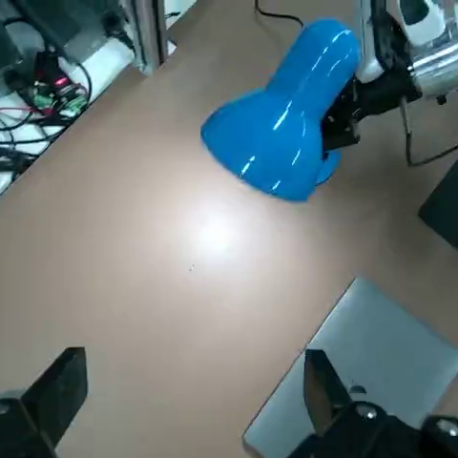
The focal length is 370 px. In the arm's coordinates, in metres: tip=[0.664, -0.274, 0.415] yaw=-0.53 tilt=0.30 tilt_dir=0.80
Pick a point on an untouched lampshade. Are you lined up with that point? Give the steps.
Untouched lampshade: pixel (278, 130)
Spot straight below the gripper: (196, 313)
Gap right in the image ≈ 0.060 m
Gap up in the image ≈ 0.151 m
Image right, in the arm's axes = (cos(yaw), sin(yaw)) = (cos(-0.53), sin(-0.53)) = (0.863, -0.506)
Image up, in the arm's axes = (-sin(yaw), cos(yaw)) = (0.506, 0.863)
Move = gap right × image right + gap up × image up = 0.060 × (0.863, -0.506) + 0.151 × (0.506, 0.863) = (0.128, 0.100) m
New position = tip + move = (0.664, -0.274) + (0.128, 0.100) = (0.792, -0.174) m
Length of the move = √(0.128² + 0.100²) = 0.162 m
Lined up (within 0.02 m)? 0.162 ≥ 0.02, so no
